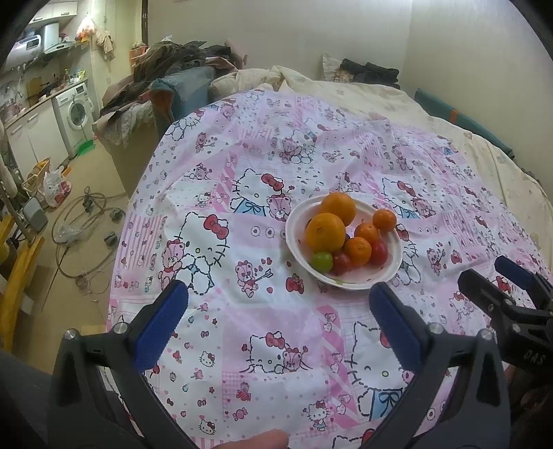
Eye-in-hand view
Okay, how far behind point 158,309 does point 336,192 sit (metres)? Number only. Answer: 0.272
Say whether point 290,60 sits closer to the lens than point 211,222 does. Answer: no
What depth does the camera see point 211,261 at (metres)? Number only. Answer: 0.279
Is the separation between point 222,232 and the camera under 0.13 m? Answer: no
